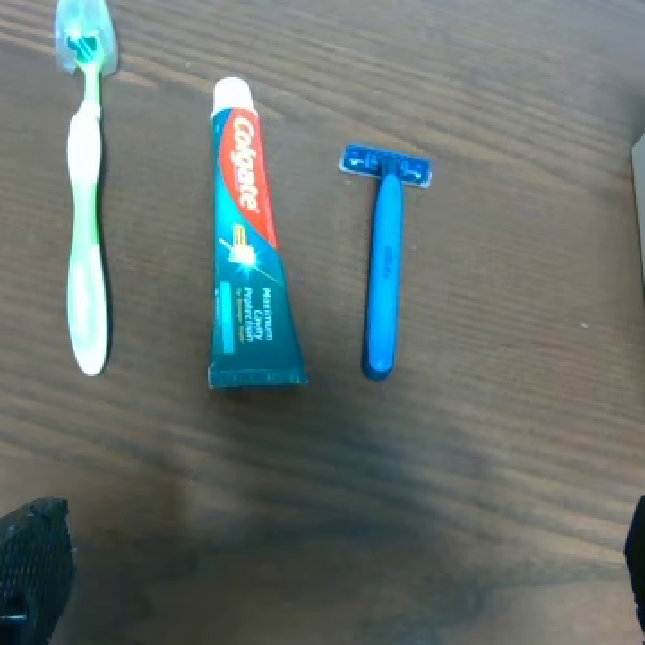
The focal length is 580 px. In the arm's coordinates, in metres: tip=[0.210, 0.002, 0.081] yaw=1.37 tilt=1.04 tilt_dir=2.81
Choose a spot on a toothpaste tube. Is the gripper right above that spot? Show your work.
Toothpaste tube: pixel (257, 359)
Spot straight below the gripper: (267, 602)
Error right in the image: about -0.010 m
Error up in the image: about 0.075 m
Image right, in the arm's axes = (cos(yaw), sin(yaw)) = (cos(1.37), sin(1.37)) = (0.199, 0.980)
Image up, in the arm's axes = (-sin(yaw), cos(yaw)) = (-0.980, 0.199)
Move = error right * image right + error up * image up = -0.010 * (0.199, 0.980) + 0.075 * (-0.980, 0.199) = (-0.075, 0.005) m
Goal = tip + move = (0.210, 0.002) + (-0.075, 0.005) = (0.135, 0.007) m
Distance to move = sqrt((-0.075)^2 + 0.005^2) = 0.075 m
Lined up (within 0.02 m)? 0.075 >= 0.02, so no
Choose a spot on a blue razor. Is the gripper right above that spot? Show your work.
Blue razor: pixel (396, 169)
Spot straight below the gripper: (267, 602)
Error right in the image: about 0.045 m
Error up in the image: about 0.181 m
Image right, in the arm's axes = (cos(yaw), sin(yaw)) = (cos(1.37), sin(1.37)) = (0.199, 0.980)
Image up, in the arm's axes = (-sin(yaw), cos(yaw)) = (-0.980, 0.199)
Move = error right * image right + error up * image up = 0.045 * (0.199, 0.980) + 0.181 * (-0.980, 0.199) = (-0.168, 0.080) m
Goal = tip + move = (0.210, 0.002) + (-0.168, 0.080) = (0.042, 0.082) m
Distance to move = sqrt((-0.168)^2 + 0.080^2) = 0.186 m
Lined up (within 0.02 m)? 0.186 >= 0.02, so no
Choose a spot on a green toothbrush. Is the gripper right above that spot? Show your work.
Green toothbrush: pixel (86, 36)
Spot straight below the gripper: (267, 602)
Error right in the image: about -0.101 m
Error up in the image: about 0.223 m
Image right, in the arm's axes = (cos(yaw), sin(yaw)) = (cos(1.37), sin(1.37)) = (0.199, 0.980)
Image up, in the arm's axes = (-sin(yaw), cos(yaw)) = (-0.980, 0.199)
Move = error right * image right + error up * image up = -0.101 * (0.199, 0.980) + 0.223 * (-0.980, 0.199) = (-0.239, -0.055) m
Goal = tip + move = (0.210, 0.002) + (-0.239, -0.055) = (-0.029, -0.053) m
Distance to move = sqrt((-0.239)^2 + (-0.055)^2) = 0.245 m
Lined up (within 0.02 m)? 0.245 >= 0.02, so no
